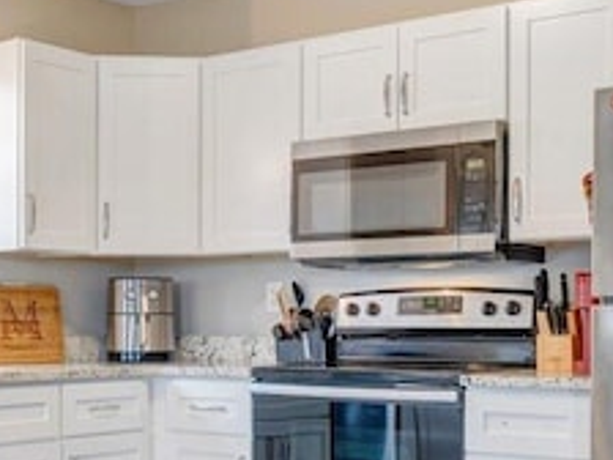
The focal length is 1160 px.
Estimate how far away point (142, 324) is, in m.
4.758
